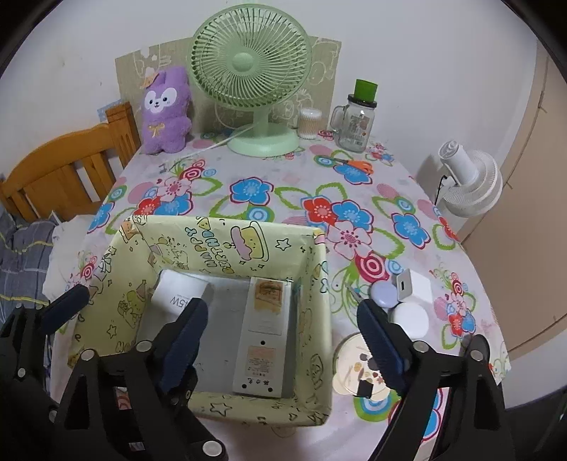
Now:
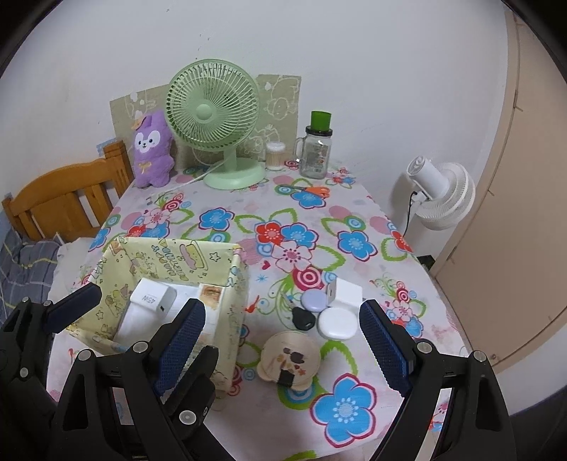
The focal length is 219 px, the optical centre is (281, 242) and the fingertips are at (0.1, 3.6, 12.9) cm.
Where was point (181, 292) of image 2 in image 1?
[221, 288]
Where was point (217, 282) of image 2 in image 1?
[275, 275]
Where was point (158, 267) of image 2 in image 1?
[191, 256]
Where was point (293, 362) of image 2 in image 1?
[371, 370]
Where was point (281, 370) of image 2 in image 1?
[359, 381]
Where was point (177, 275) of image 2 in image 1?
[219, 266]
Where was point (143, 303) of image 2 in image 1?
[172, 307]
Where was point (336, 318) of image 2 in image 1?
[410, 315]
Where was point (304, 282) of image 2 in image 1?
[369, 272]
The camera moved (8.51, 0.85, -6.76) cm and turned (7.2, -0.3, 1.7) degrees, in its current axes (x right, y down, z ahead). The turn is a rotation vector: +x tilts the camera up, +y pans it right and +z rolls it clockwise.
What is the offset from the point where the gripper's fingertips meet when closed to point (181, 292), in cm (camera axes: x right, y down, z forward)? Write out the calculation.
In image 1: (221, 288)
Lens distortion: too large to triangulate
Depth by eye ~ 30.0 cm
Right of the camera ~ -15.0 cm
Down from the camera ~ 7.5 cm
From the fingertips = (right, down, depth) - fingertips = (-15.0, 7.5, 30.0) - (0.1, 3.6, 12.9) = (-15.1, 3.9, 17.1) cm
Between the fingers? no
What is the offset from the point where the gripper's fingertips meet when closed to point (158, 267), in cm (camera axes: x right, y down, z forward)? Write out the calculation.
In image 1: (191, 256)
Lens distortion: too large to triangulate
Depth by eye ~ 27.8 cm
Right of the camera ~ -17.7 cm
Down from the camera ~ 3.6 cm
From the fingertips = (right, down, depth) - fingertips = (-17.7, 3.6, 27.8) - (0.1, 3.6, 12.9) = (-17.8, 0.0, 14.9) cm
Between the fingers? no
